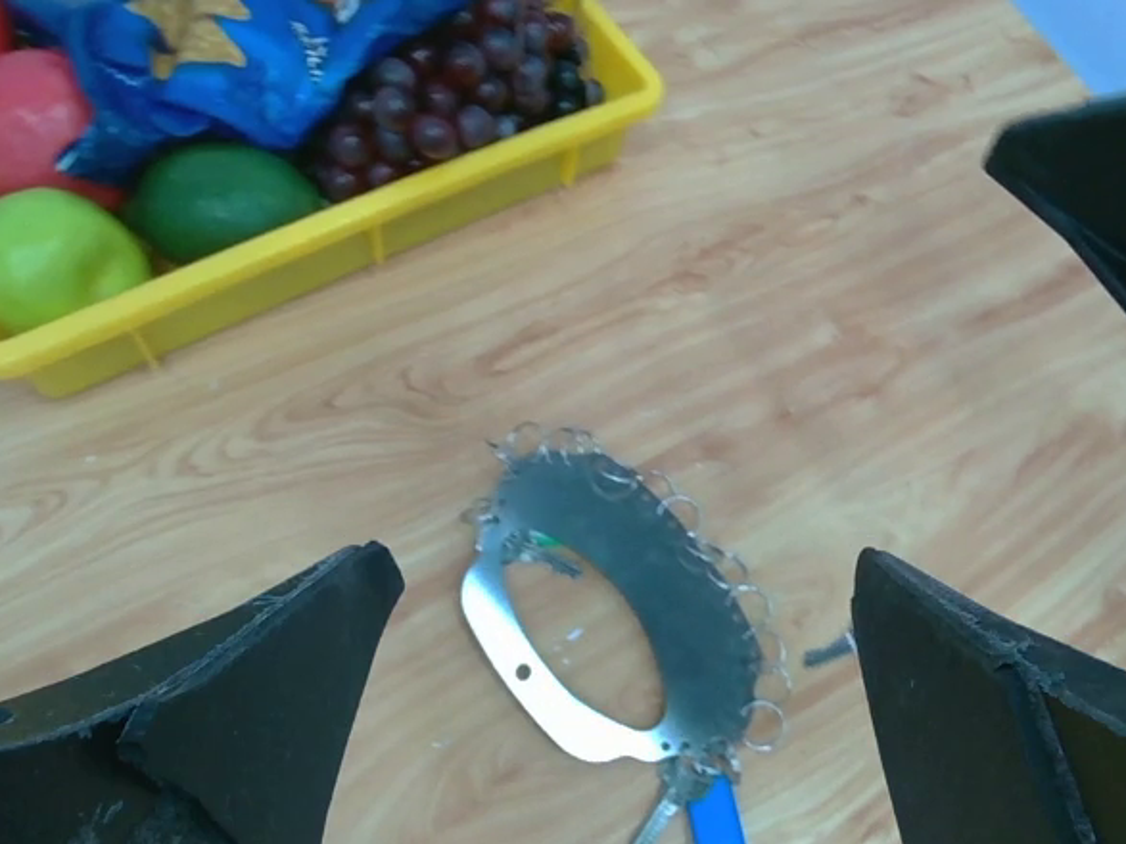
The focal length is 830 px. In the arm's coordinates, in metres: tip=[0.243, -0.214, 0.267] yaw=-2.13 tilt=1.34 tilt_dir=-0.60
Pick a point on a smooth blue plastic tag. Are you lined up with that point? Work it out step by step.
Smooth blue plastic tag: pixel (716, 816)
Where the gripper would land if it went straight down: (510, 746)
Error right in the picture ≈ 0.094 m
Error up in the picture ≈ -0.027 m
Picture right, in the arm's axes = (cos(yaw), sin(yaw)) = (cos(-2.13), sin(-2.13)) = (-0.531, -0.848)
Picture up, in the arm's axes = (-sin(yaw), cos(yaw)) = (0.848, -0.531)
Move = error right · picture right + error up · picture up = 0.094 · (-0.531, -0.848) + (-0.027) · (0.848, -0.531) = (-0.073, -0.065) m
New position = tip + move = (0.243, -0.214) + (-0.073, -0.065) = (0.170, -0.279) m
Length of the move = √((-0.073)² + (-0.065)²) = 0.098 m
Lined up (within 0.02 m)? 0.098 ≥ 0.02, so no
